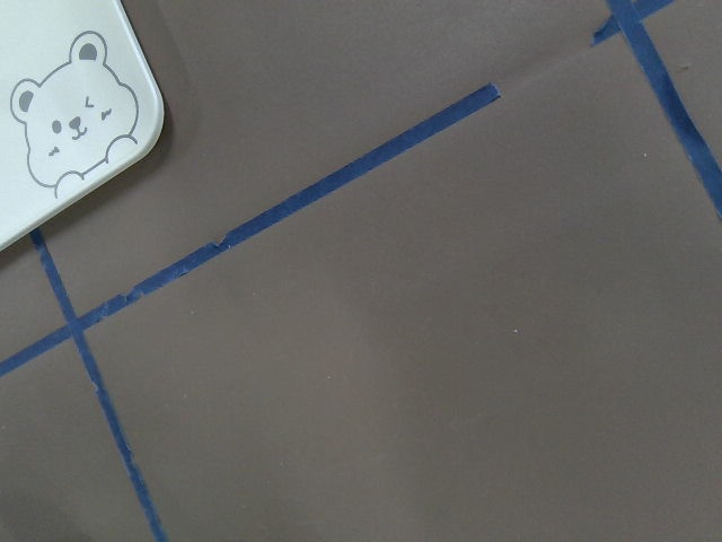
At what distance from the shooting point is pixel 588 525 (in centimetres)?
28.2

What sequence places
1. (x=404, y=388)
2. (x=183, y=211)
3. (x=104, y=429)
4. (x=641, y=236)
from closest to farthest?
(x=641, y=236) < (x=404, y=388) < (x=183, y=211) < (x=104, y=429)

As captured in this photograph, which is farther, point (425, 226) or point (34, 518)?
point (34, 518)

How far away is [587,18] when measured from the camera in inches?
10.74

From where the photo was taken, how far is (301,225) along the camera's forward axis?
0.321 meters

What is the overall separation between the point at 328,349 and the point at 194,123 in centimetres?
17.0

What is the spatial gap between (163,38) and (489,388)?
30.3 cm

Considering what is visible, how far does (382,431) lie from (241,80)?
0.234 m

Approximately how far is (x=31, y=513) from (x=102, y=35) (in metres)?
0.352

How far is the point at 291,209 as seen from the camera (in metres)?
0.323

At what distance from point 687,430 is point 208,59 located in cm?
35.1

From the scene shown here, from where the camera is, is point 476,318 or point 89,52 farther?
point 89,52

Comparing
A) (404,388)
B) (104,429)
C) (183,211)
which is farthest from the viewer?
(104,429)

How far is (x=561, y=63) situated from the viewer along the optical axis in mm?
277

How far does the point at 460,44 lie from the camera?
0.955 ft

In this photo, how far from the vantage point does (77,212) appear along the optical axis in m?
0.368

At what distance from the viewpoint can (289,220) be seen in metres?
0.324

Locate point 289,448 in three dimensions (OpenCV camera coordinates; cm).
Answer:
(-4.6, 11.3, 32.9)

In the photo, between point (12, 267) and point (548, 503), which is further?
point (12, 267)

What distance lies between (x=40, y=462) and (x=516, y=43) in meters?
0.431

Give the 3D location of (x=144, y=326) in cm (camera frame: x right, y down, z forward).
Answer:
(-14.8, 3.9, 35.6)

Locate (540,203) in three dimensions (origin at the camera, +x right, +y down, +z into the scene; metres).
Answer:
(0.097, -0.035, 0.283)

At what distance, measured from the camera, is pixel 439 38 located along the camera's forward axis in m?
0.294
